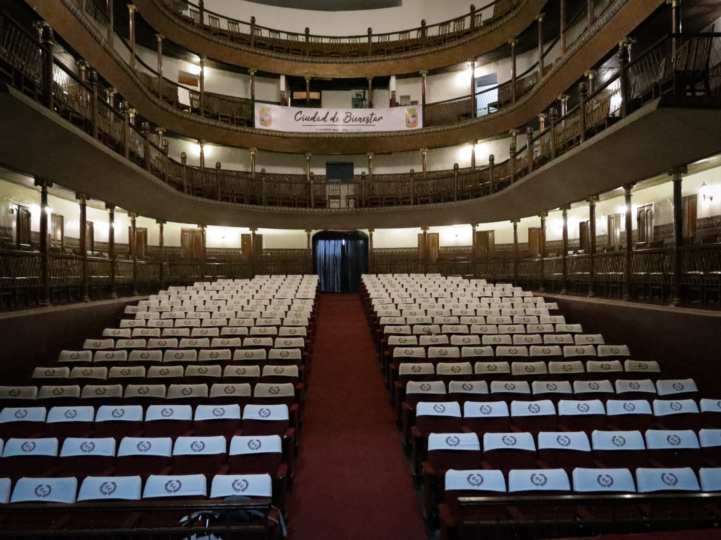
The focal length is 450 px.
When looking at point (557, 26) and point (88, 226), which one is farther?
point (557, 26)

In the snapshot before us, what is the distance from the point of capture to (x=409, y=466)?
15.6 feet

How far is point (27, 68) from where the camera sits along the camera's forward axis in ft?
26.5

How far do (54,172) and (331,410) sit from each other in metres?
7.21

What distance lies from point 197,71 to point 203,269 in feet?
34.1

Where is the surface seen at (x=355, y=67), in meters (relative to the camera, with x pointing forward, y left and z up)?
(21.46, 0.23, 9.73)

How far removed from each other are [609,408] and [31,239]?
13.7 metres

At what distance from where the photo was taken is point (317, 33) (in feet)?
77.6

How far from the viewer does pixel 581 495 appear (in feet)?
9.74

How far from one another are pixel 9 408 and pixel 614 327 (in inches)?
373

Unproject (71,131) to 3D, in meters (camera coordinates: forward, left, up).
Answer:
(7.56, 4.85, 2.34)

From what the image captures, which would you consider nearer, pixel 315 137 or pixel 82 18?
pixel 82 18

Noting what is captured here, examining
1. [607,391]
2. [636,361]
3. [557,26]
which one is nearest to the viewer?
[607,391]

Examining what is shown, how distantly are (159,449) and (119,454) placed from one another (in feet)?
1.18

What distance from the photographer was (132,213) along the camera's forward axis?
13.6m

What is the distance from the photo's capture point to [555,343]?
7.55 metres

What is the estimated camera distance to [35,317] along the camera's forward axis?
7423 millimetres

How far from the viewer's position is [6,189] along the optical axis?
1096cm

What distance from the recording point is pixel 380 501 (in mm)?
4135

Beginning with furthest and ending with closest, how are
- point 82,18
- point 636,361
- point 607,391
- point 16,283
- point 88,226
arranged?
point 88,226 > point 82,18 > point 16,283 > point 636,361 > point 607,391

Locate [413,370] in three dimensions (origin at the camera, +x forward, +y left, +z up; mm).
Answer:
(6043, -724, -1359)

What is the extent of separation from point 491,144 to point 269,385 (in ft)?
62.4

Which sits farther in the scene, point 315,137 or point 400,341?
point 315,137
